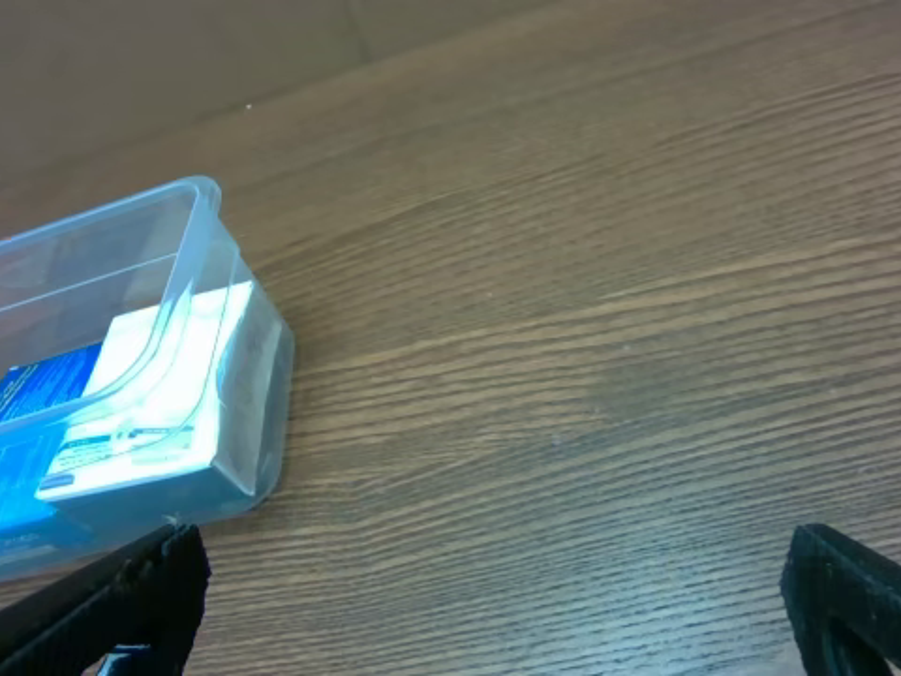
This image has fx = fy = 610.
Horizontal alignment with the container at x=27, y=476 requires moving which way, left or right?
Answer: Left
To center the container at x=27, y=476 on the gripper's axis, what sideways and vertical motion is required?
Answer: 20.7 cm to the left, then 9.9 cm down
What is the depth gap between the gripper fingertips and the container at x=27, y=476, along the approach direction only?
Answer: 14.7 cm
